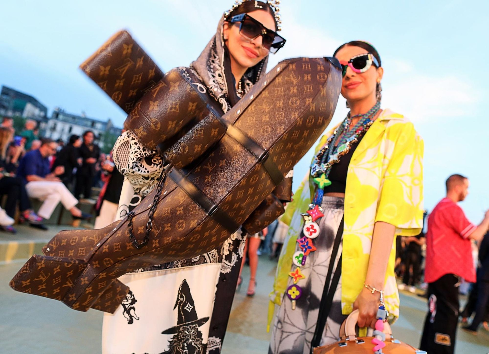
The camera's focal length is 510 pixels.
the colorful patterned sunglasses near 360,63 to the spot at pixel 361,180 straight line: 38 cm
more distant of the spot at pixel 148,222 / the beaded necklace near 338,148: the beaded necklace near 338,148
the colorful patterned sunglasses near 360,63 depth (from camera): 159 cm
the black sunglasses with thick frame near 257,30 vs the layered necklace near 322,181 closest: the black sunglasses with thick frame
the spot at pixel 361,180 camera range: 149 cm
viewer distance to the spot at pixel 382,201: 146 cm
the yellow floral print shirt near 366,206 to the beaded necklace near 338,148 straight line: 23 cm
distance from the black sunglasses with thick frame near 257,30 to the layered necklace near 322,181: 51 cm
